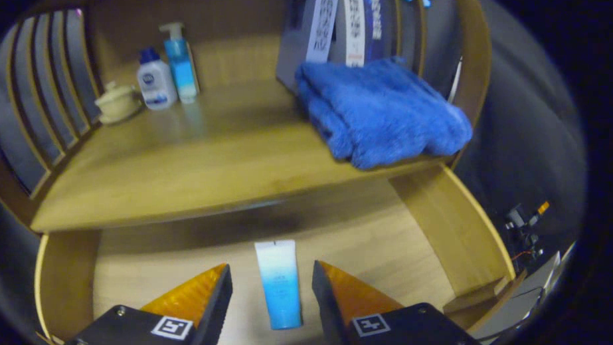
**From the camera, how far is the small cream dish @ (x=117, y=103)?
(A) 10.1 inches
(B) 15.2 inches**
(A) 10.1 inches

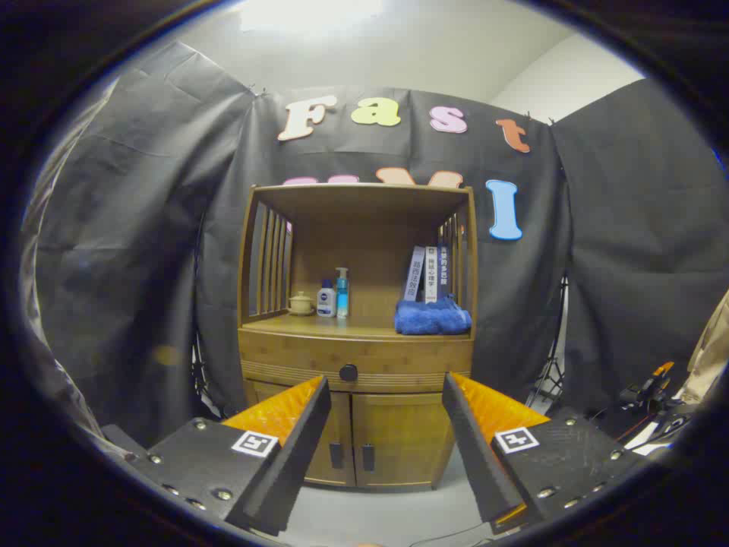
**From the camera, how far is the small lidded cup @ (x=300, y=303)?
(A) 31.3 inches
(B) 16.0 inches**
(A) 31.3 inches

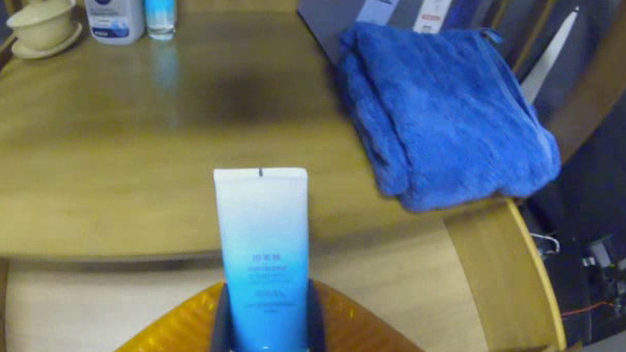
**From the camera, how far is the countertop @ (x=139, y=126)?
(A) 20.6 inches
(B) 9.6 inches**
(B) 9.6 inches

